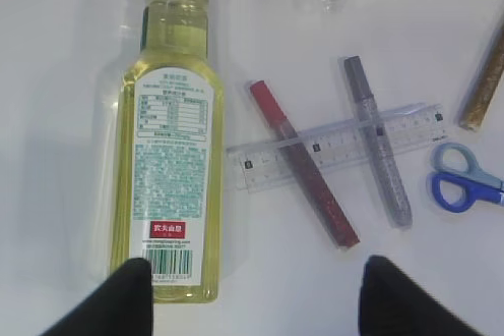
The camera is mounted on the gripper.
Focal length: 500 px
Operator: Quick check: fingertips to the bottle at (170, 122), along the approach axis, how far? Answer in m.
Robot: About 0.161 metres
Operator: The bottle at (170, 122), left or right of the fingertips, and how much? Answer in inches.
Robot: Left by 1.8 inches
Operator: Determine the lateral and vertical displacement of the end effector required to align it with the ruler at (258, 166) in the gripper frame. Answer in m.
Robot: Right by 0.003 metres and down by 0.051 metres
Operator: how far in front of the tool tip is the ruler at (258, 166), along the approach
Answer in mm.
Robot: About 208 millimetres
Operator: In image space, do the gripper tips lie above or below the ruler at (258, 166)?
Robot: Below
